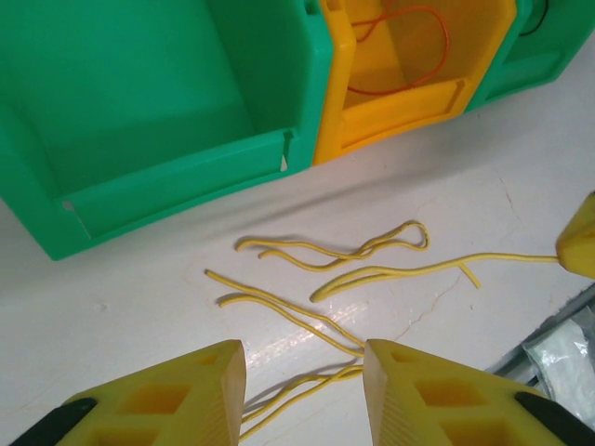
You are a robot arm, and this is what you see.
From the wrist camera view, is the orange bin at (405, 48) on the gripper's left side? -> no
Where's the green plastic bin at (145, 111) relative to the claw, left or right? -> From what I can see, left.
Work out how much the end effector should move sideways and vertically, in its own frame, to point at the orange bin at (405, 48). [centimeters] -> The in-plane displacement from the gripper axis to the orange bin at (405, 48) amounts to 6.9 cm to the right and 7.2 cm up.
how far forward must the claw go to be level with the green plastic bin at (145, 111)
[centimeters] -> The green plastic bin at (145, 111) is 11.6 cm ahead.
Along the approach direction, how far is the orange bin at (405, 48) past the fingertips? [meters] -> 0.200 m or so.
